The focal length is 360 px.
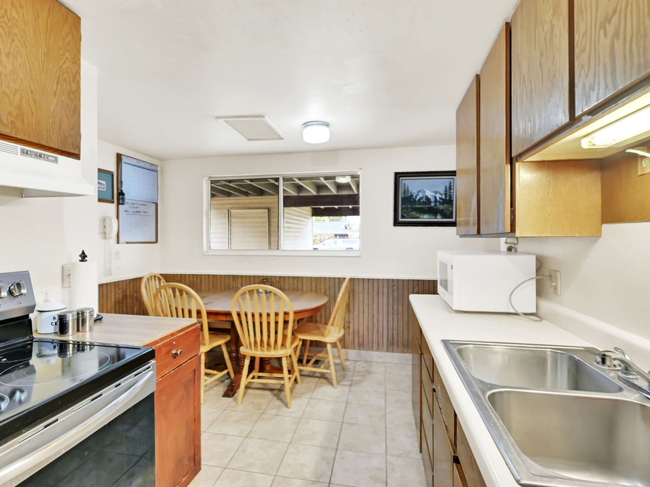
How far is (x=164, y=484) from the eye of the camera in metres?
1.56

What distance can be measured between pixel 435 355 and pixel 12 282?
5.76 feet

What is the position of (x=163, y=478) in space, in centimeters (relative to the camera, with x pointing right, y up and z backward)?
(-71, -102, -154)

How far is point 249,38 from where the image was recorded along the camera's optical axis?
1.61 meters

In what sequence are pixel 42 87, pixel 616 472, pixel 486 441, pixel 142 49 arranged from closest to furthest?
pixel 486 441, pixel 616 472, pixel 42 87, pixel 142 49

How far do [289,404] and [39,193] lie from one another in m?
2.16

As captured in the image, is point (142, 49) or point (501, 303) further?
point (501, 303)

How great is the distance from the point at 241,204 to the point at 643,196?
3635mm

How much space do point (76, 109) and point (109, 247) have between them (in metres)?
2.16

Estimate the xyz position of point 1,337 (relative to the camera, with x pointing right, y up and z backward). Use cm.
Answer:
(-127, -37, -133)

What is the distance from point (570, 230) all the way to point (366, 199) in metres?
2.51

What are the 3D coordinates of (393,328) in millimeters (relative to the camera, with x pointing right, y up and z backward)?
(708, -888, -3810)

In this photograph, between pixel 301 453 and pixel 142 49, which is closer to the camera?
pixel 142 49

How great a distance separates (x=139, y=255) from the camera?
3.79m

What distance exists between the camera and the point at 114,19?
1443 mm

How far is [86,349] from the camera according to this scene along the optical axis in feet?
4.35

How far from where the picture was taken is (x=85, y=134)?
5.74 ft

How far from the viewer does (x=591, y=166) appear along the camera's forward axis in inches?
58.1

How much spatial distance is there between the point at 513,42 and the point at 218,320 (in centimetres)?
267

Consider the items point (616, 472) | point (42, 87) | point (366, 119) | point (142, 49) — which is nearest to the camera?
point (616, 472)

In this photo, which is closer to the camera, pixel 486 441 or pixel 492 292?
pixel 486 441

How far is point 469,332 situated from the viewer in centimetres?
172

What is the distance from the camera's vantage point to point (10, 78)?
121cm
